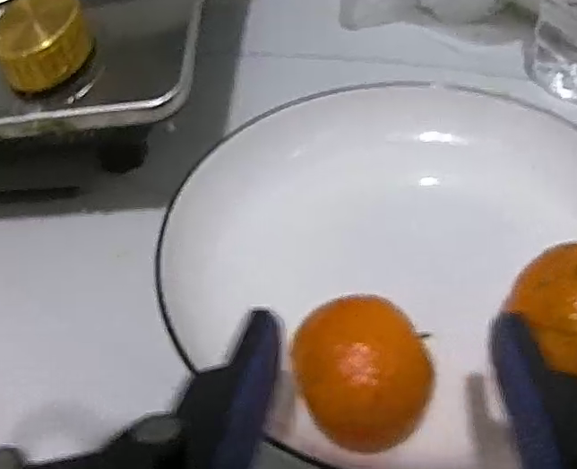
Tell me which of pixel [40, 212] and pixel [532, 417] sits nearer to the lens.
pixel [532, 417]
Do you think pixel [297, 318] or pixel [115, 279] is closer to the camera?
It looks like pixel [297, 318] is nearer.
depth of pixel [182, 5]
Its depth is about 20.7 cm.
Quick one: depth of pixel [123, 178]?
Roughly 25.4 cm.
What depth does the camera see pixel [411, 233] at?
Around 20.4 cm.
